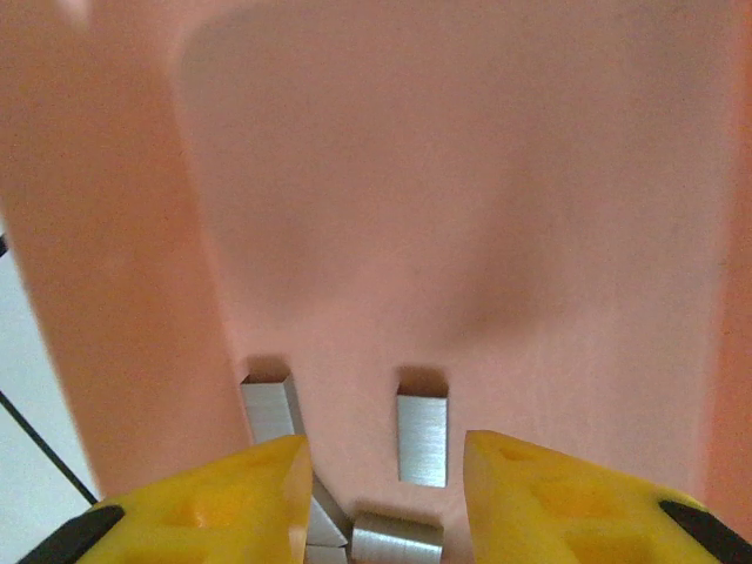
- is the short shiny silver block located at 421,416 over 3.1 cm wide
- no
- At what distance from the camera does the short shiny silver block located at 421,416 appear?
- approximately 11.4 cm
